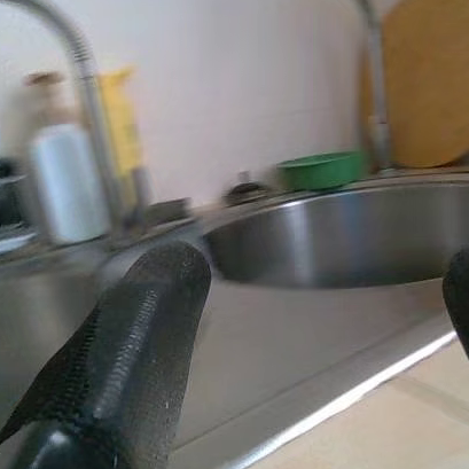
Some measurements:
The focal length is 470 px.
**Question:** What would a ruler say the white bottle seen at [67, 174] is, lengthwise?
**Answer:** 13.5 cm, roughly.

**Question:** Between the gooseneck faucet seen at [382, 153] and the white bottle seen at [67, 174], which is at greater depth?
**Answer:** It would be the gooseneck faucet.

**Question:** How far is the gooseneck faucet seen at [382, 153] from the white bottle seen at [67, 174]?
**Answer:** Somewhere around 48.1 cm.

